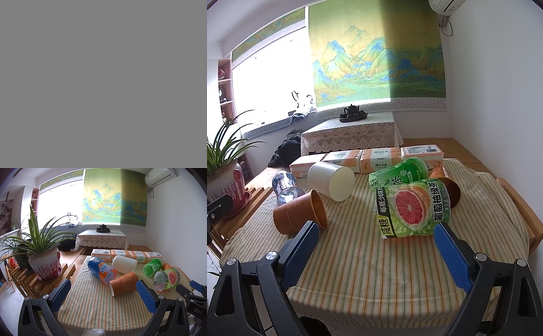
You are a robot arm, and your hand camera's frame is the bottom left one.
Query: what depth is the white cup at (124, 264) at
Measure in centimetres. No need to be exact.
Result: 32 cm
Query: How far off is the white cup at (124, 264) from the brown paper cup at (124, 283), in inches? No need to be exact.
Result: 4 in
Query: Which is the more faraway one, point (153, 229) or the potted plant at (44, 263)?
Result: point (153, 229)
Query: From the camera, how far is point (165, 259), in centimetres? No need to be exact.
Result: 105 cm
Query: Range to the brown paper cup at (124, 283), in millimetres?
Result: 222 mm
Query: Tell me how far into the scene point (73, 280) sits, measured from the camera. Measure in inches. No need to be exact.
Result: 13 in
